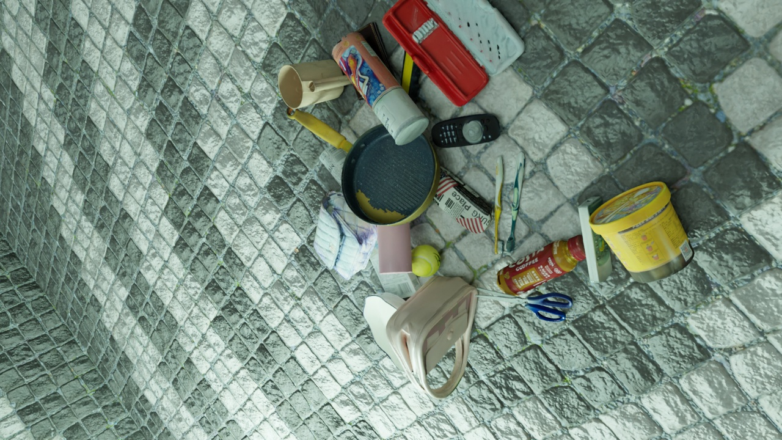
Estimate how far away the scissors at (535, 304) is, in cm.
101.1
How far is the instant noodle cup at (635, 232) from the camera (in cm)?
83.2
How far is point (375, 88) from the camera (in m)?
0.97
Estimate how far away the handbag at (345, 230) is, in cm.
119.2
